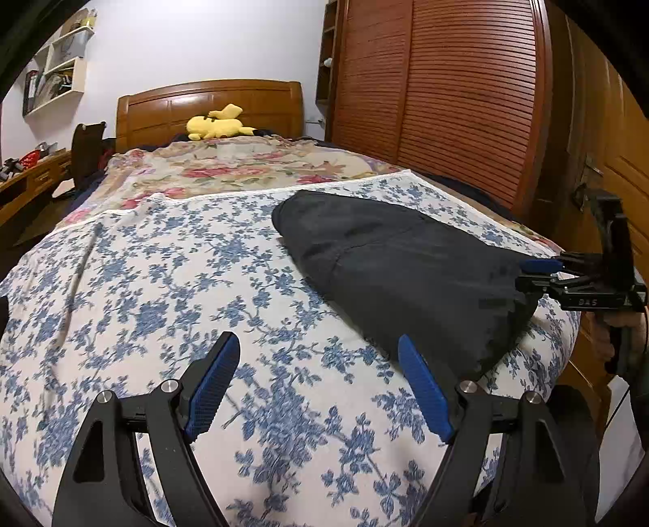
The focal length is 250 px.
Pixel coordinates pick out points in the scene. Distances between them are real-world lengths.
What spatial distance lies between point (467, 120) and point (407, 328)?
3.108ft

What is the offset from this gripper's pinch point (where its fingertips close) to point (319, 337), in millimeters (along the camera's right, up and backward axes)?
(1, -31, -120)

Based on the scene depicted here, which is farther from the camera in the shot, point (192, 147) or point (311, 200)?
point (192, 147)

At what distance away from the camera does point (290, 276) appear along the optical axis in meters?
0.342

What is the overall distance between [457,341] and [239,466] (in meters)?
0.190

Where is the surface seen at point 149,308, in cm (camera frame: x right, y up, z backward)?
(-20.9, -4.4, -26.0)

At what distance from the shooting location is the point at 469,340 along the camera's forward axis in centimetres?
16.9

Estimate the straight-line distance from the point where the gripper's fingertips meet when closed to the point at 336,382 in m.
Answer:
0.096

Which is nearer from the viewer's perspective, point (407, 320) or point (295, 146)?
point (407, 320)

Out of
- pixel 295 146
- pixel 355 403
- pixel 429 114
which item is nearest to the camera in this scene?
pixel 355 403

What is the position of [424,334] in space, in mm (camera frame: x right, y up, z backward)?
(89, -52, -195)

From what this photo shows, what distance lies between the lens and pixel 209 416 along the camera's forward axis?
0.072m

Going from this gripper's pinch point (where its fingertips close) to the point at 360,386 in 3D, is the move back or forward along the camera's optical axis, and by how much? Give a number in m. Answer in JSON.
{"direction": "forward", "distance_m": 0.070}

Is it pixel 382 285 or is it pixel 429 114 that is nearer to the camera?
pixel 382 285

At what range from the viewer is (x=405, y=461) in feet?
0.461

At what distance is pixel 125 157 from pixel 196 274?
132.7 centimetres

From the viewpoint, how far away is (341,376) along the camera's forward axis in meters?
0.209

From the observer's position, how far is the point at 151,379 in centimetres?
18.3

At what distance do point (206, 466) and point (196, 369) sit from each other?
0.117 meters

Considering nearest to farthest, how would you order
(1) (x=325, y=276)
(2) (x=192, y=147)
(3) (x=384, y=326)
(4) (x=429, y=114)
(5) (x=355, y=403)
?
1. (5) (x=355, y=403)
2. (3) (x=384, y=326)
3. (1) (x=325, y=276)
4. (4) (x=429, y=114)
5. (2) (x=192, y=147)

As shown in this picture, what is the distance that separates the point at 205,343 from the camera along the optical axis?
231mm

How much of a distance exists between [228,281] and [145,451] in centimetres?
23.8

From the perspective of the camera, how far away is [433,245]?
0.264 metres

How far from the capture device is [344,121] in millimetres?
1420

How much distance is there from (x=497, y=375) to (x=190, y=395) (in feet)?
0.889

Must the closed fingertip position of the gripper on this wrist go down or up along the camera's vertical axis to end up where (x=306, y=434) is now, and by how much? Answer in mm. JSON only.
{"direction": "down", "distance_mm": 86}

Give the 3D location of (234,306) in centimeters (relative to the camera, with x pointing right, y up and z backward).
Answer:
(-9.9, -4.0, -28.2)
